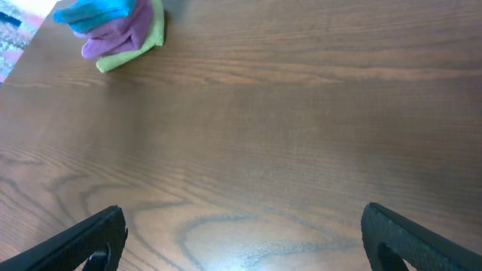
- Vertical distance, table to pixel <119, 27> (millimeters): 76
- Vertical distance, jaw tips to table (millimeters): 180
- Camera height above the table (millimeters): 272
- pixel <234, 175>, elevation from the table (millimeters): 0
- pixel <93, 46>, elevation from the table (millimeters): 51
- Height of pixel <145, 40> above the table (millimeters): 20
